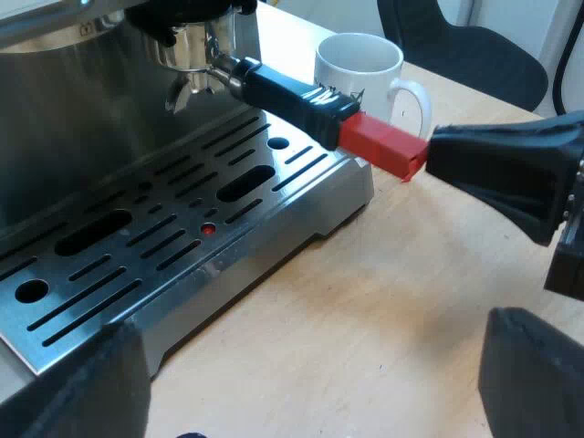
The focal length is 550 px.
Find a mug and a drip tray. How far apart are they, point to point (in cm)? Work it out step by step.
Mug: pixel (359, 64), depth ~ 54.9 cm
Drip tray: pixel (161, 246), depth ~ 37.6 cm
Difference in the image plane ~ 23.4 cm
Depth difference = 54.9 - 37.6 = 17.3 cm
Distance = sqrt(difference in the image plane**2 + depth difference**2) = sqrt(23.4**2 + 17.3**2) = 29.1 cm
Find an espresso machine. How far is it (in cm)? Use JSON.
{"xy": [157, 193], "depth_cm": 41.0}
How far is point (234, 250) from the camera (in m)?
0.378
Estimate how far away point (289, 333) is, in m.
0.395
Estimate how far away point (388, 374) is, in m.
0.376
